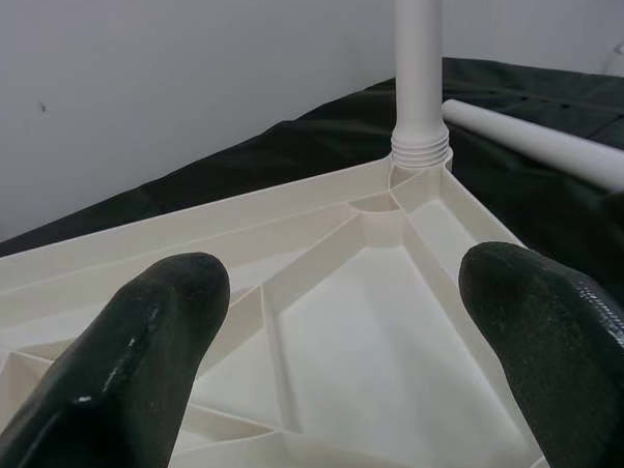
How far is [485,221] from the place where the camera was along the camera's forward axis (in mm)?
298

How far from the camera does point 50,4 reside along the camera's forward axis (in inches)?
17.23

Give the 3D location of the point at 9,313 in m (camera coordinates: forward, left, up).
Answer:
(0.335, 0.241, -0.063)

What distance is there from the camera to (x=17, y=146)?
1.553ft

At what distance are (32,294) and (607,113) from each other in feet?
1.890

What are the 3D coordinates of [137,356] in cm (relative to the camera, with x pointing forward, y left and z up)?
(6.1, 2.5, -1.8)

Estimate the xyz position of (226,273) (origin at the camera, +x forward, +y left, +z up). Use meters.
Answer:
(0.105, 0.021, -0.010)

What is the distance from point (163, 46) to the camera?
0.502m

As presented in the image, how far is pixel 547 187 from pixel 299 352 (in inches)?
10.14

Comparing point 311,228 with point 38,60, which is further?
point 38,60

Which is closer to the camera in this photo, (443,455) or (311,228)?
(443,455)

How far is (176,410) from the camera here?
0.077 m

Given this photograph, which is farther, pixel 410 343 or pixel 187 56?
pixel 187 56

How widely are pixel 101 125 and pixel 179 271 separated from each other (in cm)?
49.5

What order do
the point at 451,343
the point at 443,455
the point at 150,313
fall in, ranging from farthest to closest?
the point at 451,343
the point at 443,455
the point at 150,313

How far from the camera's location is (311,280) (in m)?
0.306

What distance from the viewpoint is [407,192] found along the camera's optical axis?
1.145ft

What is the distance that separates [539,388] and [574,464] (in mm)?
12

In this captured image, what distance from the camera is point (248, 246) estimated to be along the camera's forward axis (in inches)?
13.37

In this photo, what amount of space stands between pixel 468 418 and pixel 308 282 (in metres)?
0.137

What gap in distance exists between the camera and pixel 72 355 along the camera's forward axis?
0.060 meters

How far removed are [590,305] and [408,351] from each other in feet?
0.620

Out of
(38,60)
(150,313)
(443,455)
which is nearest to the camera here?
(150,313)
